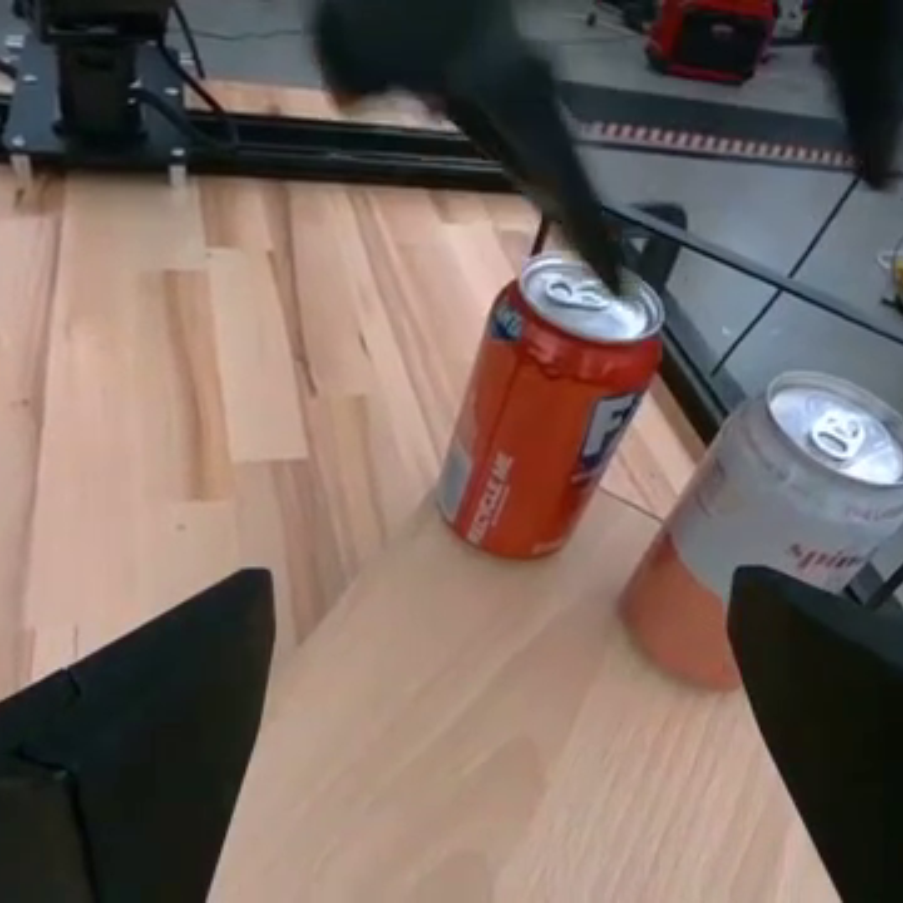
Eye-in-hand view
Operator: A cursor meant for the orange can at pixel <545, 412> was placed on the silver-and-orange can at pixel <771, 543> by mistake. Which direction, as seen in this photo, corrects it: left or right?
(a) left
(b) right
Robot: (a)
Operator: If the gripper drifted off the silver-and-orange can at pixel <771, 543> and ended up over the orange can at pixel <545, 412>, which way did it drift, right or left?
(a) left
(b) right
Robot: (a)
